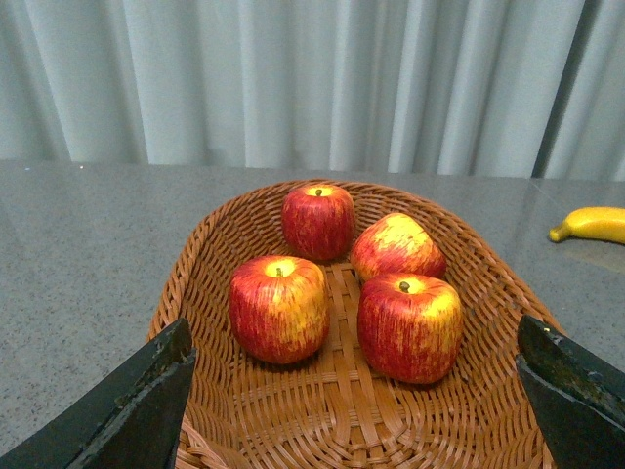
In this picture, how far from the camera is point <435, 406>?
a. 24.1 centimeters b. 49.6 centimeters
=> a. 24.1 centimeters
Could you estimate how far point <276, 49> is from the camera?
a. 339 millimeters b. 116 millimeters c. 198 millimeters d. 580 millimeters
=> d. 580 millimeters
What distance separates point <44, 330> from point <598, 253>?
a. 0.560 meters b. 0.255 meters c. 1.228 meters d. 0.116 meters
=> a. 0.560 meters
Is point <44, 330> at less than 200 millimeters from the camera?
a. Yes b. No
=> b. No
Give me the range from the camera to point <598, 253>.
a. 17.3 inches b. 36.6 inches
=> a. 17.3 inches
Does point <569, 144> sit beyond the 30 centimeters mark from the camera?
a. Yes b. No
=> a. Yes
